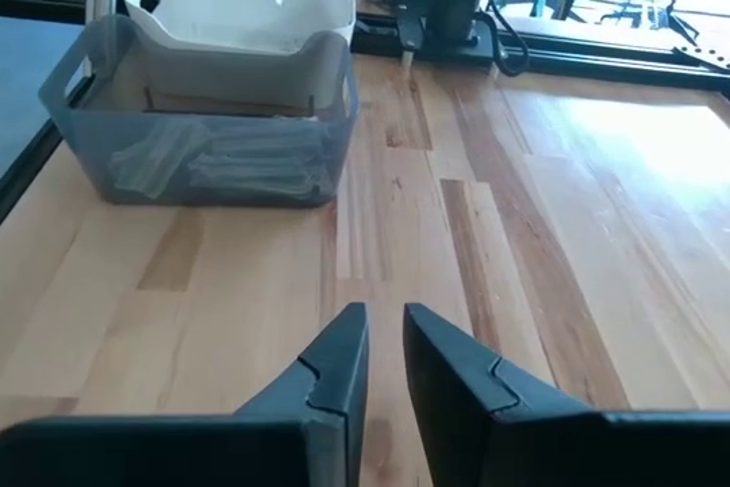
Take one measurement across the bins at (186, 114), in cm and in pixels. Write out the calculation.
Physical span ≈ 18.6 cm
Edge pixels: (45, 104), (351, 126)
Span in the image = √((351 - 45)² + (126 - 104)²) = 307 px
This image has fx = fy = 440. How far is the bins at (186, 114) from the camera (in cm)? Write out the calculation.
Depth = focal length · physical span / span in the image = 440 · 18.6 / 307 = 26.7 cm
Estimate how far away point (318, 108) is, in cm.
40.1
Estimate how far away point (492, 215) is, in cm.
35.1
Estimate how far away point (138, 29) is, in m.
0.355
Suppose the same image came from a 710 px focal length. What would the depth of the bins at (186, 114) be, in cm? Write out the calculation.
Depth = focal length · physical span / span in the image = 710 · 18.6 / 307 = 43.0 cm
